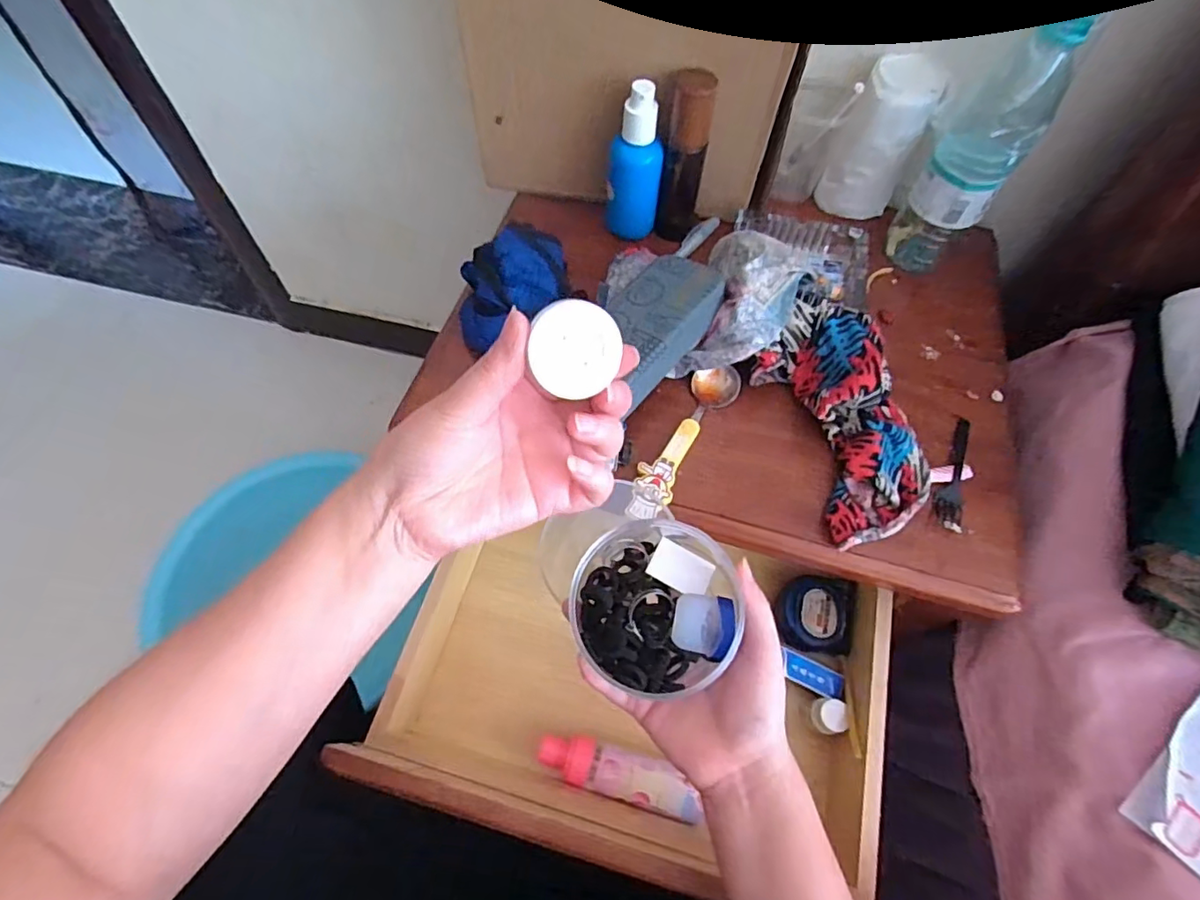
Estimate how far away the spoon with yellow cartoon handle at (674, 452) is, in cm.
44.5
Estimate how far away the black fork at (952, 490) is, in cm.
44.4
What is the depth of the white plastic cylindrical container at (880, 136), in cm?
52.5
